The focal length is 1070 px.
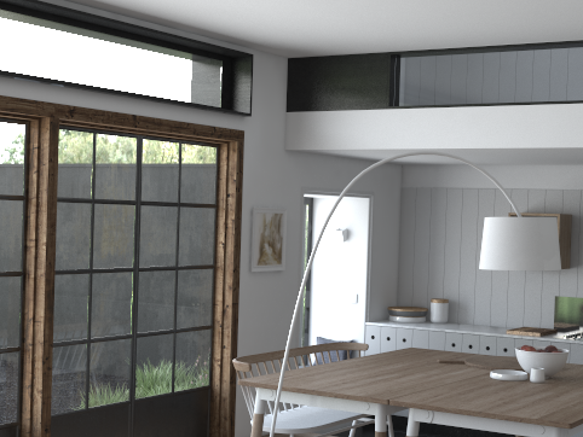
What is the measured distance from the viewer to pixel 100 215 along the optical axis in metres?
6.71

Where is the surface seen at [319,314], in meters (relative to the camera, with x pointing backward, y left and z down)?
(-9.50, -0.26, 0.86)

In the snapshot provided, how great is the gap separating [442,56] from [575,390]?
2.77 meters

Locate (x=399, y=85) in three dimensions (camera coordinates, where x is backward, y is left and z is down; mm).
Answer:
(-7664, -774, -958)

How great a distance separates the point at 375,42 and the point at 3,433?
11.4ft

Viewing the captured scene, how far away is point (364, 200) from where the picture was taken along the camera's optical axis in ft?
30.4

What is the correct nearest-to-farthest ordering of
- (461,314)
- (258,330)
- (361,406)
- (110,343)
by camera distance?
(361,406) < (110,343) < (258,330) < (461,314)

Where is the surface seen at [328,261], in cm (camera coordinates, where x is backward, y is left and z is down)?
(-946, -33, 38)

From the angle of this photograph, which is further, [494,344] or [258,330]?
[494,344]

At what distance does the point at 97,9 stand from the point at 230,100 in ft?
5.02

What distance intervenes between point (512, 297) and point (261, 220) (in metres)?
2.53

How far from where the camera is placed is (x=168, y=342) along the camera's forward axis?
7.28 m

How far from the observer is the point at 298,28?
6.82 meters

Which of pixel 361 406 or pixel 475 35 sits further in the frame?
pixel 475 35

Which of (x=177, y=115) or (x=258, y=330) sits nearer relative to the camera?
(x=177, y=115)

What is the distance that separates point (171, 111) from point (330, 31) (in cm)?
116

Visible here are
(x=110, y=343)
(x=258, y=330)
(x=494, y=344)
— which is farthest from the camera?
(x=494, y=344)

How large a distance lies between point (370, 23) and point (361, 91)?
1.23m

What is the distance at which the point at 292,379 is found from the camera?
5855mm

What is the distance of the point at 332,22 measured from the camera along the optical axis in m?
6.57

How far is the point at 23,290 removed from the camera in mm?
6198

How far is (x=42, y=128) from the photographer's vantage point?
617cm

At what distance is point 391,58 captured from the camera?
7636mm
